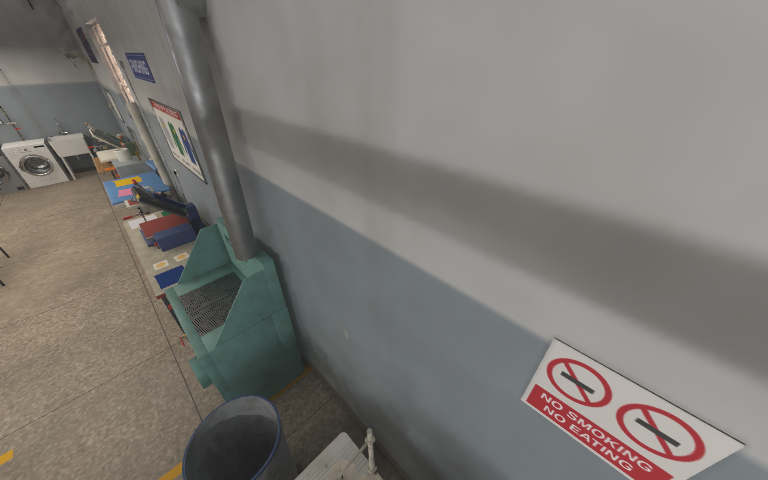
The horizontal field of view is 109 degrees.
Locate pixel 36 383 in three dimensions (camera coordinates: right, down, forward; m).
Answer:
(-3.063, 1.265, 2.451)

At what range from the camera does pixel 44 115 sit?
236.84 inches

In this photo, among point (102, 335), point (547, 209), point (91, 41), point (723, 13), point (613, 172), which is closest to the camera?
point (723, 13)

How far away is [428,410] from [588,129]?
4.066 ft

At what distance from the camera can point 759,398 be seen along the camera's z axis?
43.1 cm

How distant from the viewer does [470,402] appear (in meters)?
0.99

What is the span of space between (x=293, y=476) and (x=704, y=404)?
206.3cm

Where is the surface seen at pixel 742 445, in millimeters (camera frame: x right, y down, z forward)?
(603, 345, 467)

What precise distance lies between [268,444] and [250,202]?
165.5 cm

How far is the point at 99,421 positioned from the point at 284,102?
293.7 cm

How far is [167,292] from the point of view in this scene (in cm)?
217.4

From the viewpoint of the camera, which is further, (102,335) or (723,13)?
(102,335)

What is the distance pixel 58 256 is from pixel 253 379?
13.739 ft

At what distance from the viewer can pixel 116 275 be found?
3632mm

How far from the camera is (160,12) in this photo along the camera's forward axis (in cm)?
113.1

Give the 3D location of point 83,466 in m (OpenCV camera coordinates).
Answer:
(-2.118, 1.596, 1.960)

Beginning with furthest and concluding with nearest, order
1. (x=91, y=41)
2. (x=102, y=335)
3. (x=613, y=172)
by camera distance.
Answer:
(x=91, y=41) > (x=102, y=335) > (x=613, y=172)

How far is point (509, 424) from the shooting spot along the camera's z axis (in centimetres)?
88.4

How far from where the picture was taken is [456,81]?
22.27 inches

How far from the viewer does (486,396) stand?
909 mm

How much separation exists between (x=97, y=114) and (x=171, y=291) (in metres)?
7.50

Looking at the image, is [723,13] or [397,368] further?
[397,368]
